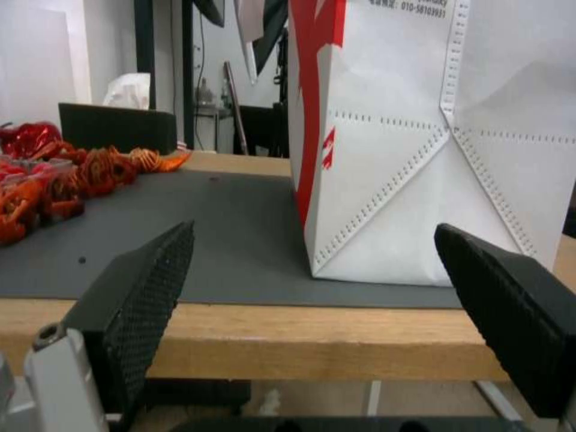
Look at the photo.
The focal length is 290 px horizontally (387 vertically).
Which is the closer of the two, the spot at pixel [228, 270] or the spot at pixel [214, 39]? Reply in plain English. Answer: The spot at pixel [228, 270] is closest.
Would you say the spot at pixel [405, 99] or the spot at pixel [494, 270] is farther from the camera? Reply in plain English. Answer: My answer is the spot at pixel [405, 99].
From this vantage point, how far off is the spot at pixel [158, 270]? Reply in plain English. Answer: Depth: 4 inches.
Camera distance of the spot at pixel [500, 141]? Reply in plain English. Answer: Around 9 inches.
